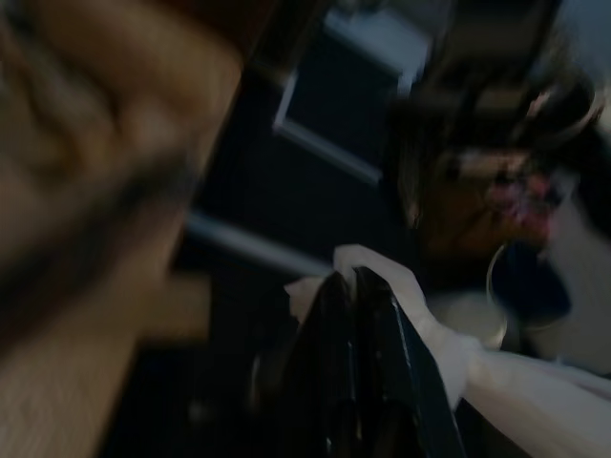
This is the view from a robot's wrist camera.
Work out how far the spot at pixel (347, 301) is from the camera's viewpoint. Tell me briefly. Somewhere near 3.5 inches.
Estimate the distance that separates the spot at pixel (385, 339) and the spot at pixel (19, 345). Tell me briefly. Approximately 4.8 inches.
Less than 9.4 inches from the camera: is that where the spot at pixel (90, 325) is? Yes or no? yes
Estimate the distance between the camera and the spot at pixel (326, 315). Tell me briefly. The spot at pixel (326, 315) sits about 3.3 inches away.
what's the real distance the spot at pixel (326, 315) to the spot at pixel (347, 301)
Tell me briefly. approx 0.3 inches
Can you measure the spot at pixel (70, 303) to the spot at pixel (71, 322)? Tell me briefly. Close to 0.4 inches.
How far off is the spot at pixel (70, 303) from whoever took this picture? Tell me briefly. Approximately 5.5 inches.
Depth reading at the spot at pixel (19, 345)? Tell me briefly. That's 4.9 inches.
